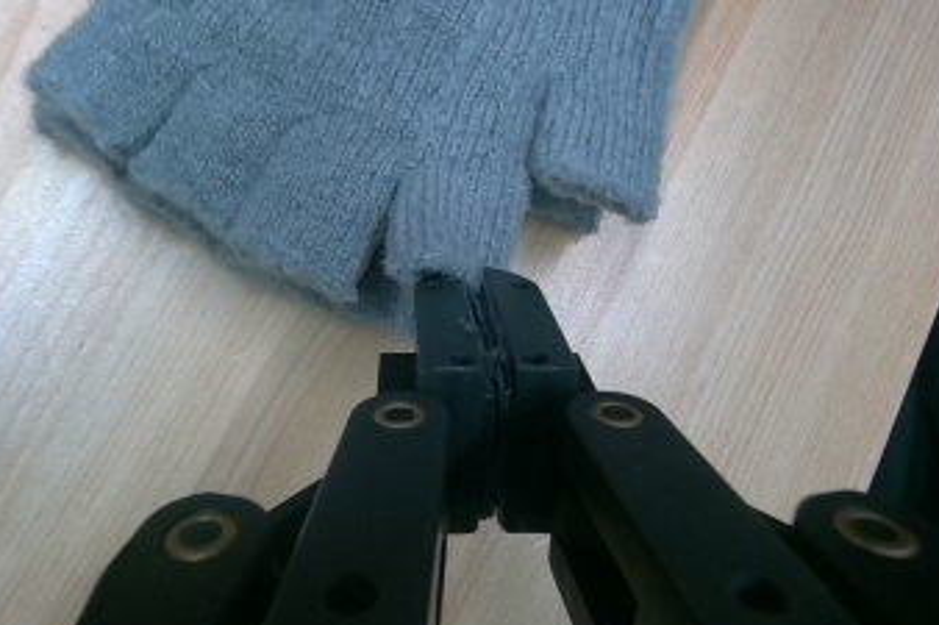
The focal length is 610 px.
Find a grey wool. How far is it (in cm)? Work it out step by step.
Pixel: (351, 134)
Edges: (98, 161), (659, 161)
Size in pixels = 659 − 98 = 561 px
Real size ≈ 11.5 cm
Distance from the camera = focal length × real size / size in pixels = 610 × 11.5 / 561 = 12.5 cm
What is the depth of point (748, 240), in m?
0.150
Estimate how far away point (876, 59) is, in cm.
16.1
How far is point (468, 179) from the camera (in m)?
0.108
